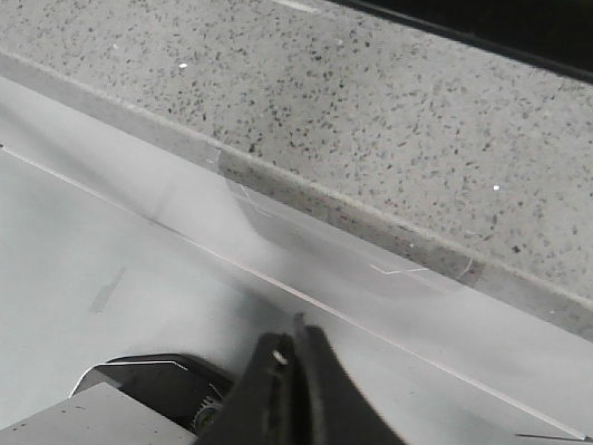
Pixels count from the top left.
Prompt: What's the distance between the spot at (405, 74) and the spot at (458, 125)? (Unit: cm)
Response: 3.3

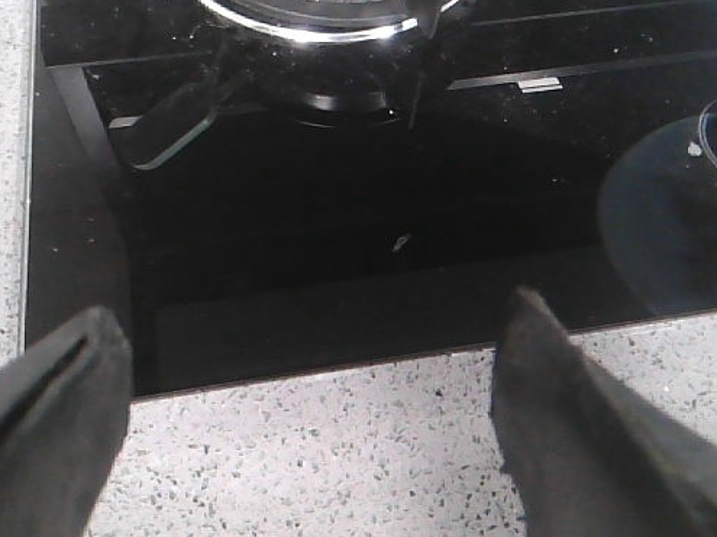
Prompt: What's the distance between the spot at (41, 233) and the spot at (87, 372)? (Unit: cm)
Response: 20.7

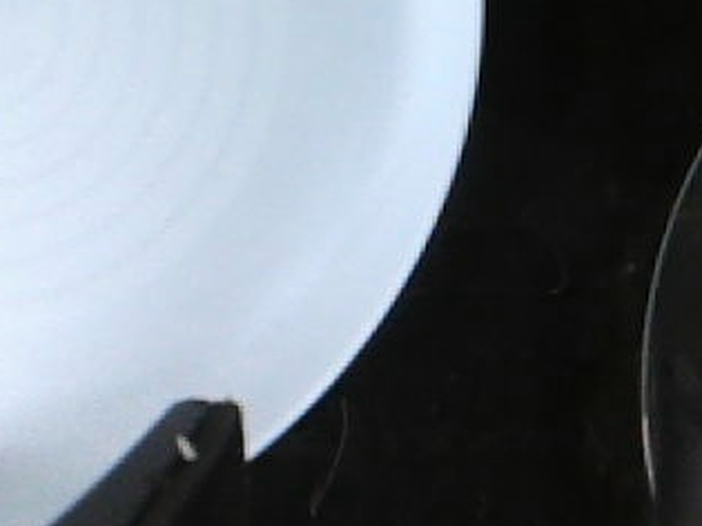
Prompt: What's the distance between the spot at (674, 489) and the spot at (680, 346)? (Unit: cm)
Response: 8.4

